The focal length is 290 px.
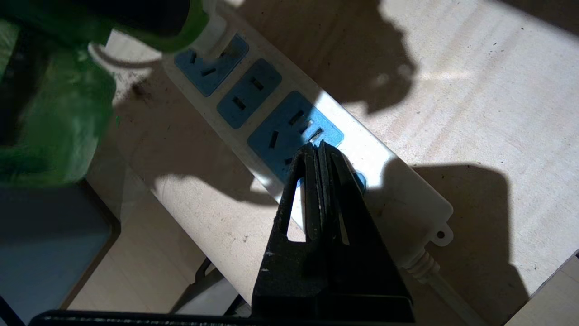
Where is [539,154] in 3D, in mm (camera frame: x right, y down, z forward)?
(113, -4, 129)

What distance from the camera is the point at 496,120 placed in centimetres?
13.6

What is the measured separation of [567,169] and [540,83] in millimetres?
41

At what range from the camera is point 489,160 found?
13.6 cm

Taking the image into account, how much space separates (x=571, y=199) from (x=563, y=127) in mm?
32

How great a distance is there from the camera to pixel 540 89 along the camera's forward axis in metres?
0.131

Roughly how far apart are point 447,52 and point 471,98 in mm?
27

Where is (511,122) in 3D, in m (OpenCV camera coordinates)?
(0.104, -0.019, 0.134)

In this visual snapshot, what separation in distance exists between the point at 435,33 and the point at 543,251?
0.378ft

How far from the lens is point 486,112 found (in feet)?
0.454

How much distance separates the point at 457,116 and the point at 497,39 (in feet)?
0.135

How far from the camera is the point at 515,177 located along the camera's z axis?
0.433 ft

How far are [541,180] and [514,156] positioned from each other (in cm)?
1.5

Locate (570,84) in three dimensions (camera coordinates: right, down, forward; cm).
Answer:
(12.5, -3.5, 12.8)

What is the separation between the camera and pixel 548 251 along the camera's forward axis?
126 mm

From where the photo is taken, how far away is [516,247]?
129mm

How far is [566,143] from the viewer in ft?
0.414

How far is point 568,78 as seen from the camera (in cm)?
12.8
